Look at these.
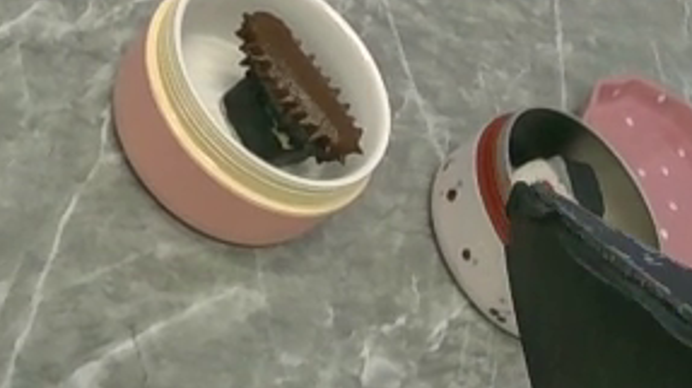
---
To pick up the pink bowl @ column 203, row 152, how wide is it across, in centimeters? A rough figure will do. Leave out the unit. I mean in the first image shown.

11

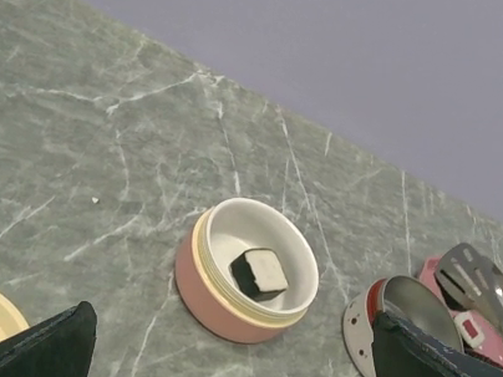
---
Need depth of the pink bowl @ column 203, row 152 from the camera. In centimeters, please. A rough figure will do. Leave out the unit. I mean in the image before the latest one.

36

